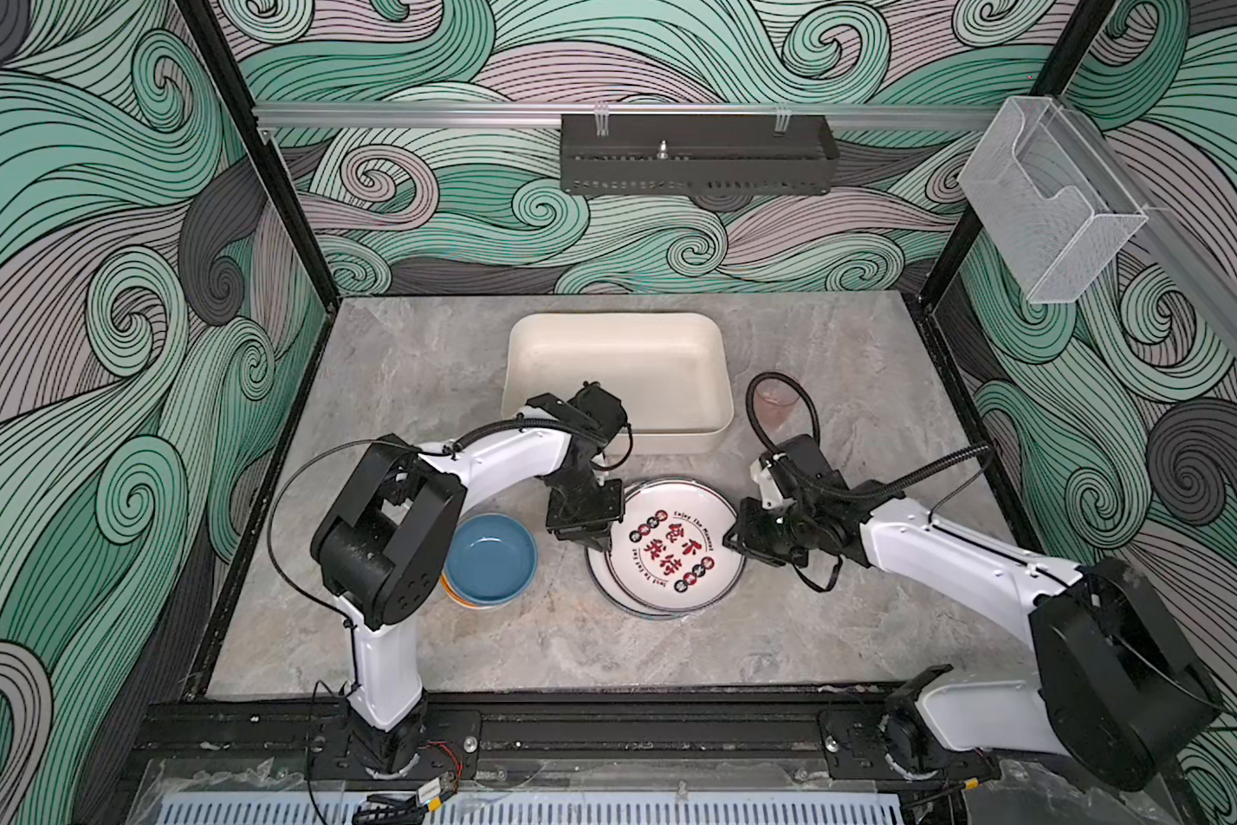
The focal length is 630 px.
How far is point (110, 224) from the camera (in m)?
0.73
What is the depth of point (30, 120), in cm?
62.2
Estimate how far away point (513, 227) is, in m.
1.18
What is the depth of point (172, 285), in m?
0.83
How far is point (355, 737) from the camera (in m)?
0.69
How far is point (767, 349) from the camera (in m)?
1.18
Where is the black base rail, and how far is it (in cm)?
(192, 734), 76.2 cm
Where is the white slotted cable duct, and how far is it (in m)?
(658, 812), 0.710 m
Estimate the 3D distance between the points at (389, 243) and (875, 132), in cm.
88.0
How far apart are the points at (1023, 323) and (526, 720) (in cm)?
96.0
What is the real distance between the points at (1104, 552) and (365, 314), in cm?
124.9
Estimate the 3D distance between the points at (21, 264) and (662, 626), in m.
0.82
